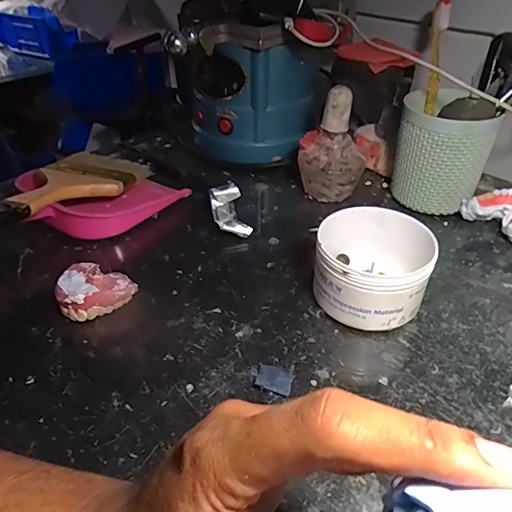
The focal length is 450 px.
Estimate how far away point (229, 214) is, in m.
0.458
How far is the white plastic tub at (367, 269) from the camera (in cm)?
37.7
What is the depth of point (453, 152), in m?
0.442
